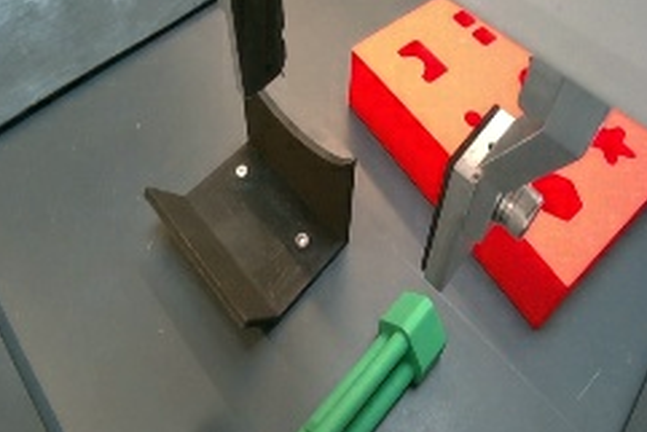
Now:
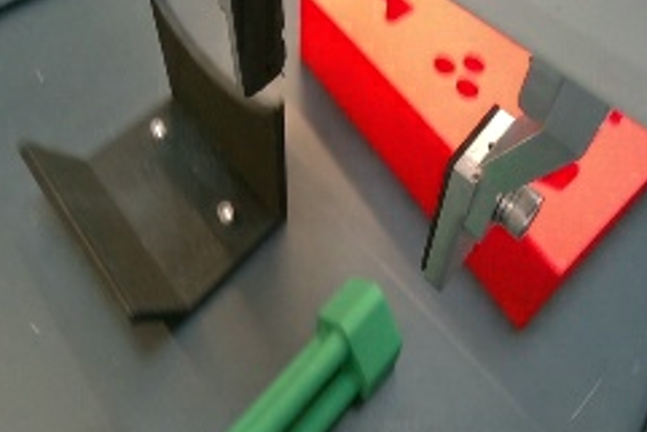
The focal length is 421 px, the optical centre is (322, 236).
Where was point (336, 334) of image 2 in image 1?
[399, 333]
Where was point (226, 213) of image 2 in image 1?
[303, 241]
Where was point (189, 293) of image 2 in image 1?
[277, 304]
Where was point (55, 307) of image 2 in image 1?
[173, 315]
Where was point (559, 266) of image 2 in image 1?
[567, 282]
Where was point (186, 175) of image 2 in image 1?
[266, 208]
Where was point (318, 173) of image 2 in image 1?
[370, 204]
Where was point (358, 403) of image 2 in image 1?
[412, 387]
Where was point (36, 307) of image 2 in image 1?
[159, 315]
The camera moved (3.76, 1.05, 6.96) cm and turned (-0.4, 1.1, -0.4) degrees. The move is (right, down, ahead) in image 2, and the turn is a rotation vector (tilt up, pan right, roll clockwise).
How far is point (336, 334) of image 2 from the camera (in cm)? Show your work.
Same point in image 1: (399, 333)
Lens distortion: small, but non-square pixels can throw off triangulation
Depth by eye ≈ 20.5 cm
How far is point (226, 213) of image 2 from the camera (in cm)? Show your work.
Same point in image 1: (303, 241)
Lens distortion: small
With the camera's turn undone = (303, 241) rotated by (0.4, -1.1, 0.4) degrees = (295, 238)
Disparity in x = 295 - 226 = 69 px
Pixels from centre = 295 - 322 = -27 px
Depth = (focal length · move right - pixels from centre · move ahead) / disparity = (421 · 3.76 - (-27) · 6.96) / 69 = (1582.96 - (-187.92)) / 69 = 1770.88 / 69 = 25.7 cm
